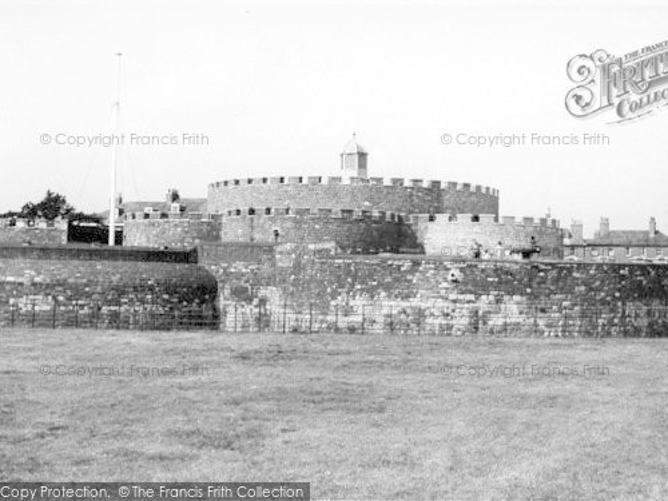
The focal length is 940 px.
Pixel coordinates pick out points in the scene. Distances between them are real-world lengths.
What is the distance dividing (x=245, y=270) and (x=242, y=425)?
17.2m

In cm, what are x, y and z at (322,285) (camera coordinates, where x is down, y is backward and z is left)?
(101, -2718, 33)

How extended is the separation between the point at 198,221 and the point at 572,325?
52.8 feet

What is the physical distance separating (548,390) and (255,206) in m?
23.8

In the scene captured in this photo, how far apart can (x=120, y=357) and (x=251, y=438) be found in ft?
26.5

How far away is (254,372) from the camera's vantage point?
1693 cm

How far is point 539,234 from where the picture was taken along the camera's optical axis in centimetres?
3792

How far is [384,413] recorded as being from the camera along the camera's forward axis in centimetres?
1321

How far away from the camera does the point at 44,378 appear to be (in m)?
15.6

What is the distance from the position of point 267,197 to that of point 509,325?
48.0 feet

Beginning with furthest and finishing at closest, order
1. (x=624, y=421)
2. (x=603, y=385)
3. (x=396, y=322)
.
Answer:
(x=396, y=322)
(x=603, y=385)
(x=624, y=421)

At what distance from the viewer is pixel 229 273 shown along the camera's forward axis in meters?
29.5

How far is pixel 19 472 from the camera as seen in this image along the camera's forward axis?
9.63 metres

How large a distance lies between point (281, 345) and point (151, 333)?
4.66 m

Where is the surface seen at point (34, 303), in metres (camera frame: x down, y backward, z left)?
(1.51, -26.66, 8.49)

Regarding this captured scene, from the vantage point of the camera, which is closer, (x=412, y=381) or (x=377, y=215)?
(x=412, y=381)

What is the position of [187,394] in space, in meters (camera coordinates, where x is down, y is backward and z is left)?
(2.20, -14.31, 2.23)

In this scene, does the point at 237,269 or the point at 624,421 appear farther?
the point at 237,269

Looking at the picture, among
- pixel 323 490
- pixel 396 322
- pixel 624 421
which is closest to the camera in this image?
pixel 323 490

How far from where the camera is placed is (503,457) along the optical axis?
1072 centimetres

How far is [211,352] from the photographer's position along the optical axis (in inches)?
790

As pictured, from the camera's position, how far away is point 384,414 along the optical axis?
13.1 m

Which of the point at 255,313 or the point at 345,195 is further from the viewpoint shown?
the point at 345,195
